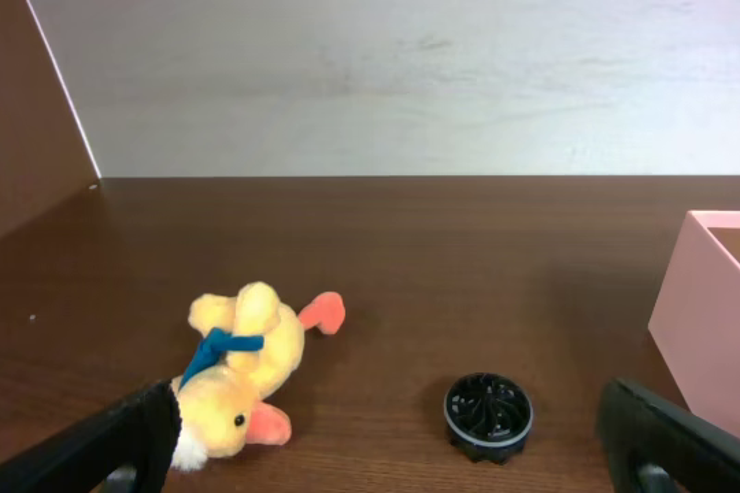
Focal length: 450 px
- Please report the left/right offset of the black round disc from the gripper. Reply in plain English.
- Estimate: 2.3 inches right.
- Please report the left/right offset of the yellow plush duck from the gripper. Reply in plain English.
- Estimate: 3.5 inches left.
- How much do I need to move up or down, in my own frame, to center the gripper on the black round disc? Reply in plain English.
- Move 5.2 inches down.
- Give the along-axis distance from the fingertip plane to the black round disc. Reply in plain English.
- It's 4.8 inches.
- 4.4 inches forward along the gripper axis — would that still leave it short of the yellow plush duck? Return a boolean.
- true
